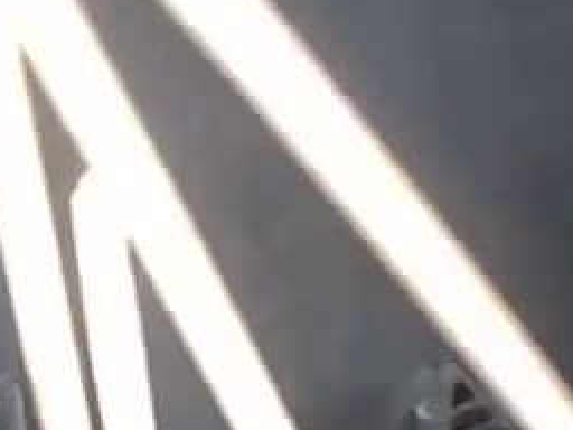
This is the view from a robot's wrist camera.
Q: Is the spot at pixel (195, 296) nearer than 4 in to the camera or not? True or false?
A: False
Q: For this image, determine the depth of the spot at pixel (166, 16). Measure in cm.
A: About 12.3 cm
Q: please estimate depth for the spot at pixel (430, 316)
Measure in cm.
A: About 14.3 cm
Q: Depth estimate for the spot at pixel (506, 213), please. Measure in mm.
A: About 141 mm
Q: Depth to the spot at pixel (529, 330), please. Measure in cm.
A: About 14.7 cm
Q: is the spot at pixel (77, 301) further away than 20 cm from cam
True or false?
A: False
